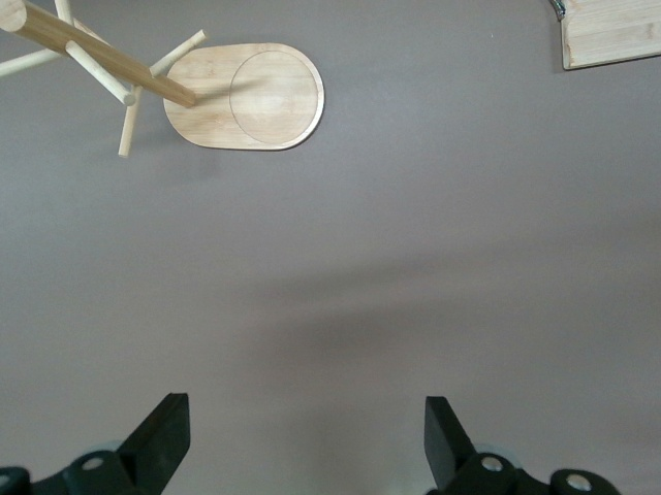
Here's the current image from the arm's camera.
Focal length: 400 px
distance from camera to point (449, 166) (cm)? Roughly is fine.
54
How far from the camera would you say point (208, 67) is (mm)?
532
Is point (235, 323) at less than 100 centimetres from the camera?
yes
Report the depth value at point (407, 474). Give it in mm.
636
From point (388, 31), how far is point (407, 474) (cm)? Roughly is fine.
66
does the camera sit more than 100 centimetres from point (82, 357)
no
